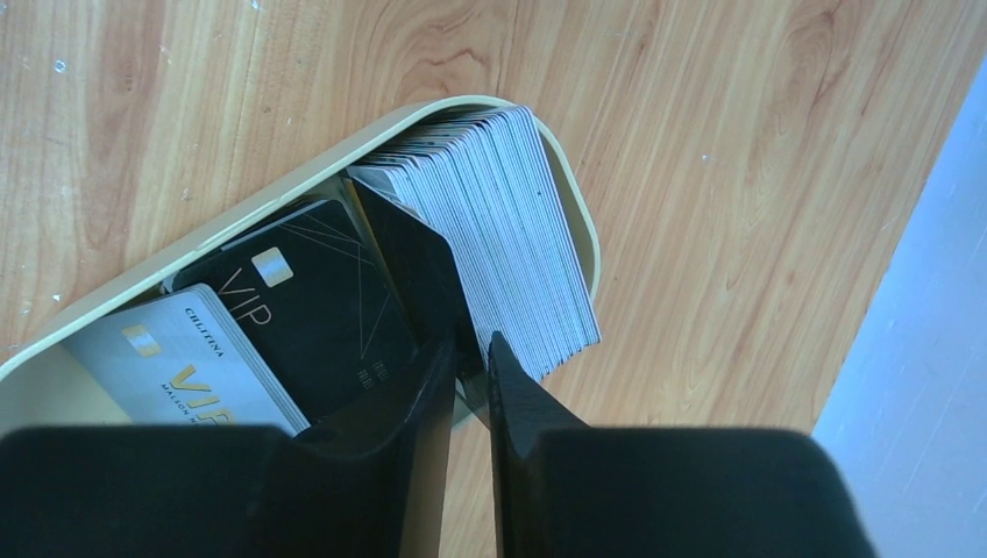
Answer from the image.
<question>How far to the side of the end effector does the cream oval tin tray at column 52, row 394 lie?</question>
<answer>13.1 centimetres left</answer>
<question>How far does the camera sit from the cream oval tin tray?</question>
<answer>15.6 centimetres</answer>
